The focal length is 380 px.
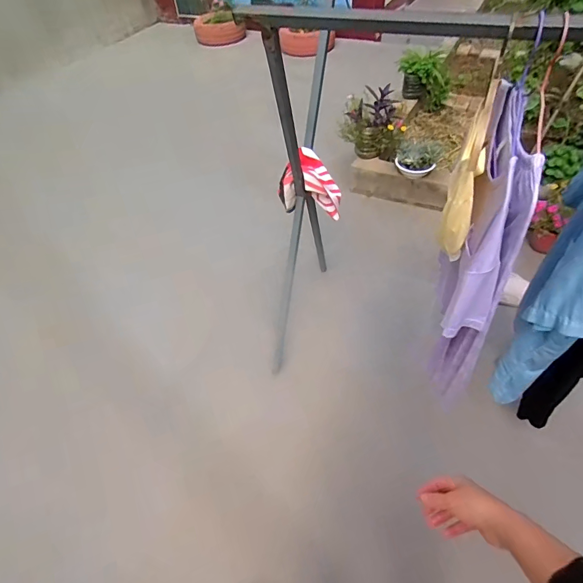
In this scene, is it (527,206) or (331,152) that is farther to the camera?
(331,152)

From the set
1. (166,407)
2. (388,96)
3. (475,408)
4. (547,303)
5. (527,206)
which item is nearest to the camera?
(527,206)

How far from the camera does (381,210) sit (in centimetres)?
214.7

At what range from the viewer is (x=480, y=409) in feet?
5.338

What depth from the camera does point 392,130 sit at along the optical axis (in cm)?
226.4

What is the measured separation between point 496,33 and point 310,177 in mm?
639

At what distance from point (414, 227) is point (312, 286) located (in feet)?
2.065

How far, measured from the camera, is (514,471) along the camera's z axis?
1.584 m

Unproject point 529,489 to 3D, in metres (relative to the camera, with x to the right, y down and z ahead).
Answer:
(0.966, 0.803, 1.558)

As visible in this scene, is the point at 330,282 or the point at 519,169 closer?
the point at 519,169

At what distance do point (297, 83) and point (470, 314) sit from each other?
2.233 metres

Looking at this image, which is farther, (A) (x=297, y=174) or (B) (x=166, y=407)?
(B) (x=166, y=407)

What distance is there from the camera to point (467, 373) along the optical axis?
2.997 feet

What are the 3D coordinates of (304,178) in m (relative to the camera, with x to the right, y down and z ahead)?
(0.042, -0.356, 1.206)

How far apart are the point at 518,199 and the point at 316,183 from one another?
2.159 feet

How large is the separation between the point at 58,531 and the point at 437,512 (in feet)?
3.573

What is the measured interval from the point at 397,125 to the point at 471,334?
1894 millimetres

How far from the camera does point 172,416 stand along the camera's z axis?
4.787ft

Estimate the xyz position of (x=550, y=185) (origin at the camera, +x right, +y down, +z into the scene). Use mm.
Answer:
(1308, -537, 1936)

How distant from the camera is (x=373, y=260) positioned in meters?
2.079

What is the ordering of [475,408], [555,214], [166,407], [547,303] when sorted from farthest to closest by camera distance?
1. [555,214]
2. [475,408]
3. [166,407]
4. [547,303]

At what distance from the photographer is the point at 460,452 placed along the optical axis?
1.733 metres

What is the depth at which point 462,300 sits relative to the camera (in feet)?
2.452
